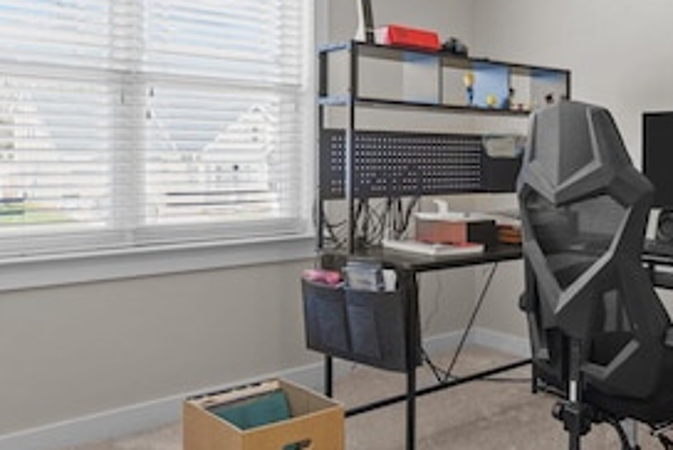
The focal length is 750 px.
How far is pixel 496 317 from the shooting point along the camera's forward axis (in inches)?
177

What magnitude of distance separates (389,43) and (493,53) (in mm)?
1670

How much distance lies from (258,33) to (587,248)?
6.82 feet

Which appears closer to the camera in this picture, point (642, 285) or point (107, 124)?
point (642, 285)

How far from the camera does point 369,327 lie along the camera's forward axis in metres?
2.61

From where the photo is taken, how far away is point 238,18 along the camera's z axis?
3.44m

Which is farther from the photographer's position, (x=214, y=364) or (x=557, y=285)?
(x=214, y=364)

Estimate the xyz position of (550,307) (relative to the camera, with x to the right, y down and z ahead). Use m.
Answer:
(0.61, 0.23, 2.11)

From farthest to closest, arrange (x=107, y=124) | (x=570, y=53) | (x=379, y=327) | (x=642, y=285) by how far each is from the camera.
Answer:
1. (x=570, y=53)
2. (x=107, y=124)
3. (x=379, y=327)
4. (x=642, y=285)

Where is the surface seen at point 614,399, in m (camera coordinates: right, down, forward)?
(0.76, 0.47, 2.05)

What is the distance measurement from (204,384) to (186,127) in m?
1.15

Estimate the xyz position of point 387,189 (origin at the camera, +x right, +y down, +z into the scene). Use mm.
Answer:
(215, -156, 3057)

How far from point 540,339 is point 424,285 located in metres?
2.05

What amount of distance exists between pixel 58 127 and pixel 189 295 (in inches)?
36.2

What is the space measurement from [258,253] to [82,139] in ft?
3.13

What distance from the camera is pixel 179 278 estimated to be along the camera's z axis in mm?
3381

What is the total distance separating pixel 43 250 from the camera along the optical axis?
10.1 ft

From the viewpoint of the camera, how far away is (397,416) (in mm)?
3376

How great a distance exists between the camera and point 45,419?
10.2 feet

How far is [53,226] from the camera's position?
121 inches

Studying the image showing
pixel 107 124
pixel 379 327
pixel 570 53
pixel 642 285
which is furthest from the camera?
pixel 570 53

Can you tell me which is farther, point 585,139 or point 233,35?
point 233,35

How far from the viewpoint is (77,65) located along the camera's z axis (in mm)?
3030
